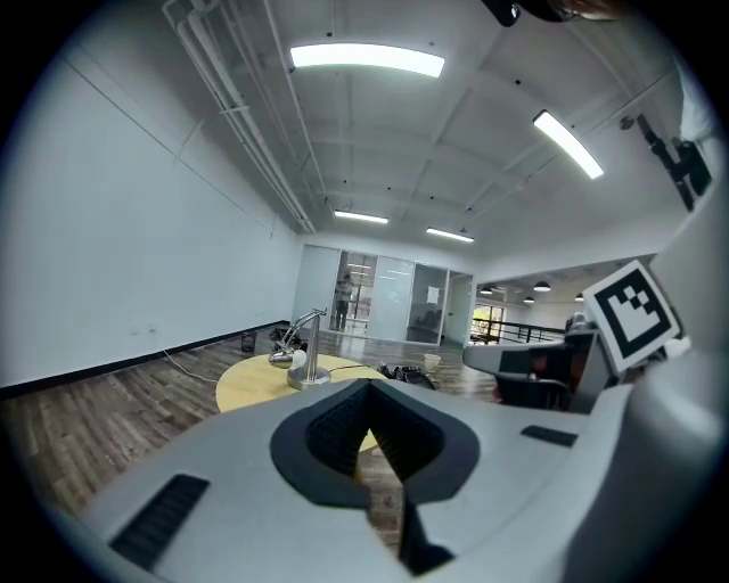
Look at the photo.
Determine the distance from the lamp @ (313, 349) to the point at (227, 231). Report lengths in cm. Best guess: 281.3 cm.
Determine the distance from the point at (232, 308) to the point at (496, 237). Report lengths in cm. Best guess: 663.4 cm.
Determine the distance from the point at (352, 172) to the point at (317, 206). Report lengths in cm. Best guess: 147.9 cm.
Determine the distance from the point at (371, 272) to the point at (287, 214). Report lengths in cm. Best guess: 281.8 cm.
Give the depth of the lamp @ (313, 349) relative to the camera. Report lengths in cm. Approximately 54.8 cm.
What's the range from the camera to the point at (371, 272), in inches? Close to 197.1 in.
